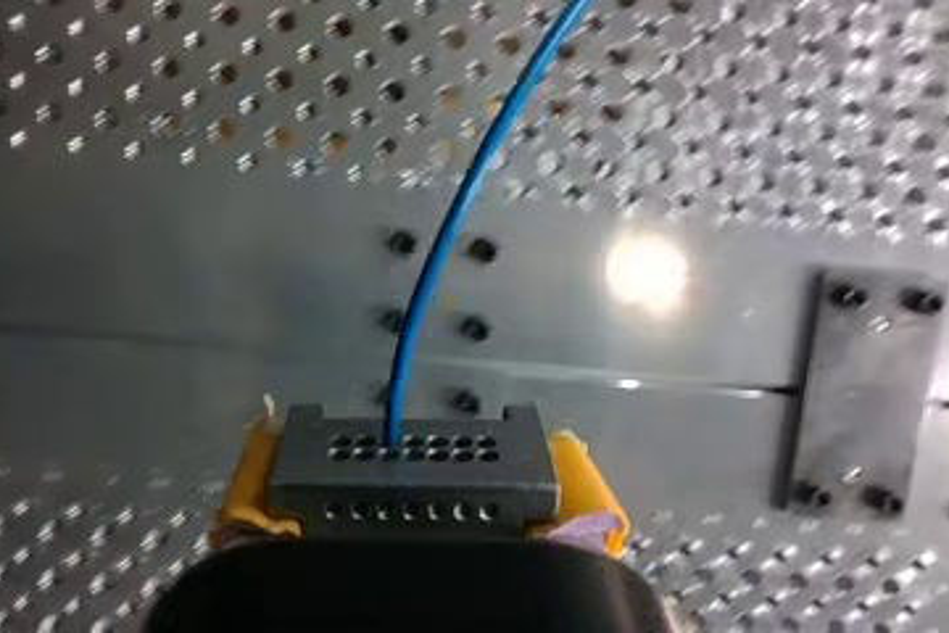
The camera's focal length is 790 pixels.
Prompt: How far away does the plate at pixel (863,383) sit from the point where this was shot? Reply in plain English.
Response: Estimated at 30.9 cm.

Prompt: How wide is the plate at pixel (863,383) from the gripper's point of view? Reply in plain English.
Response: Around 4.8 cm across.

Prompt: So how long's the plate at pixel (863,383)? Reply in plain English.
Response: I'd say 9.5 cm.

